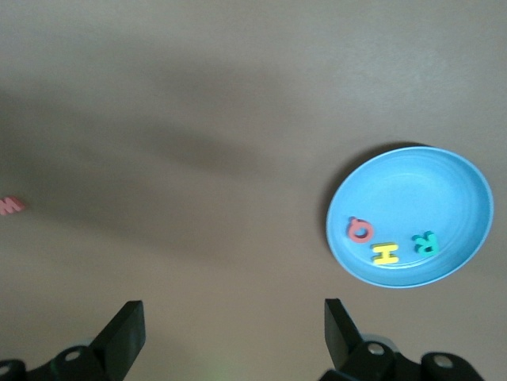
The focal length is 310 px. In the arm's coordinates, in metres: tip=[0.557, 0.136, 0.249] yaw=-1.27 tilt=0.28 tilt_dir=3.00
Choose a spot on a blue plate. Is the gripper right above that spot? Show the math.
Blue plate: pixel (410, 214)
Where the gripper would land: (267, 168)
Offset right in the picture ≈ 0.187 m
Offset up in the picture ≈ -0.058 m
Picture right, in the arm's axes = (cos(yaw), sin(yaw)) = (cos(-1.27), sin(-1.27)) = (0.296, -0.955)
Picture up, in the arm's axes = (-sin(yaw), cos(yaw)) = (0.955, 0.296)
Move = offset right * picture right + offset up * picture up = 0.187 * (0.296, -0.955) + (-0.058) * (0.955, 0.296) = (0.000, -0.196) m
Goal = tip + move = (0.557, 0.136) + (0.000, -0.196) = (0.557, -0.060) m
Distance to move = sqrt(0.000^2 + (-0.196)^2) = 0.196 m
Lined up (within 0.02 m)? 0.196 >= 0.02, so no
